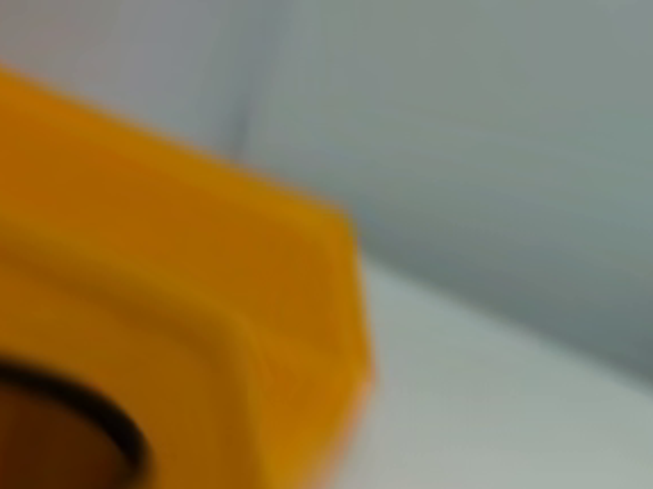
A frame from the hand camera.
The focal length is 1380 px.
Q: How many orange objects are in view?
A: Just one
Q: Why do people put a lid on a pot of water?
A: A lid traps heat, so the water boils faster.
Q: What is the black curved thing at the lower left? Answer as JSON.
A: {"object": "dark rim of a round shape, too blurry to identify further"}
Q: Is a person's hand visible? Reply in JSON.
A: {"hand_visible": false}
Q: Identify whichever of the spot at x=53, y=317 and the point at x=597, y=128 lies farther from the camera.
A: The point at x=597, y=128
